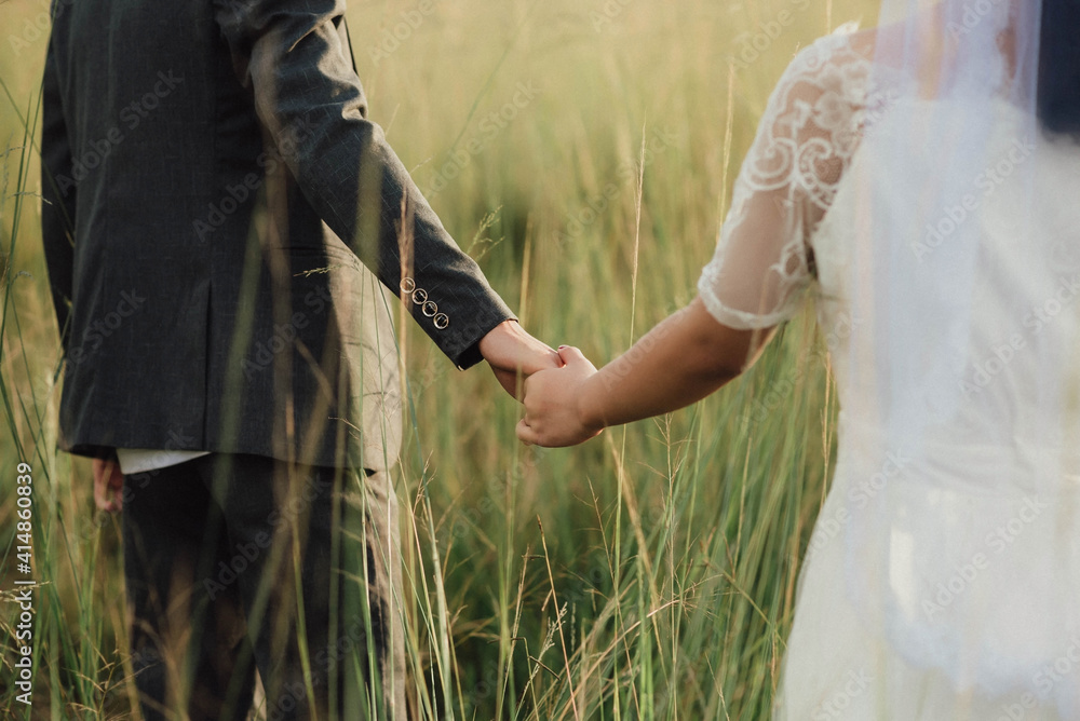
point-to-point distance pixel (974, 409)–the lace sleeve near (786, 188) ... 0.30 m
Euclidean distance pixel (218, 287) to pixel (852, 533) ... 0.92 m
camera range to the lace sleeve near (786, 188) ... 1.51 m
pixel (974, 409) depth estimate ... 1.49 m
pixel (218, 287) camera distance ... 1.95 m
